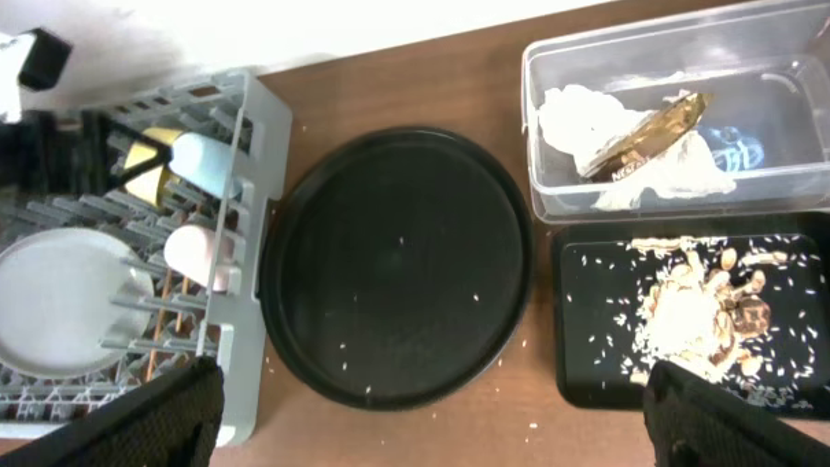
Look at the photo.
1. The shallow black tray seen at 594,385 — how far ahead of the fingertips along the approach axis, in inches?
10.7 inches
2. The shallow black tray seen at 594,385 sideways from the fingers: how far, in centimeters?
Right: 16.5 centimeters
